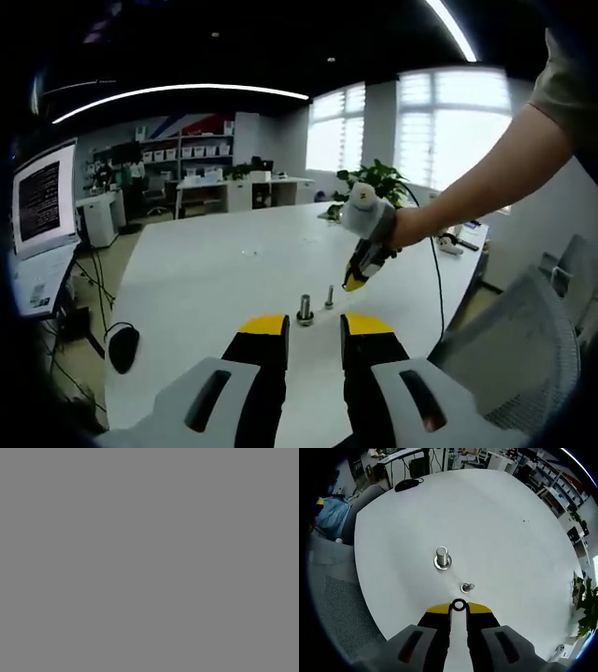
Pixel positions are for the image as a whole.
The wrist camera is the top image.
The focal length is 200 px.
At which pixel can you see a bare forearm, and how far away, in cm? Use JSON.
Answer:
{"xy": [467, 191], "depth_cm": 21.2}

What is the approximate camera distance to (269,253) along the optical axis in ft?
2.216

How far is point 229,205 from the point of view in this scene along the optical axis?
3033 mm

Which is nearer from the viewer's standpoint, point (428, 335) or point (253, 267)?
point (428, 335)

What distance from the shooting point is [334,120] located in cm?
372.8

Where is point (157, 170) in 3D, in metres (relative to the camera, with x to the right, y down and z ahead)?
(-4.272, -1.582, 4.020)

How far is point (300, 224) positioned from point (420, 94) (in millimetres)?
2644

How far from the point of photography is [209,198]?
442.6cm

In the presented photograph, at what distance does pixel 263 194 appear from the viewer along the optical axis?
14.063 feet

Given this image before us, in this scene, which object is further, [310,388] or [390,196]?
[390,196]

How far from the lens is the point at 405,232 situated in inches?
10.96

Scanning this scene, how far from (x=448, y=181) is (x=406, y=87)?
5.103ft

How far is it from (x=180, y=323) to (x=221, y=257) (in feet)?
1.055

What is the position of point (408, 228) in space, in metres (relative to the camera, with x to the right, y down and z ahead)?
(0.143, 0.002, 0.274)

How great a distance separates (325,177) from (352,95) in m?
1.879

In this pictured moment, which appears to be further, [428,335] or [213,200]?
[213,200]

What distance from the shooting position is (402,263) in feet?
2.128

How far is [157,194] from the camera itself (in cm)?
388.6
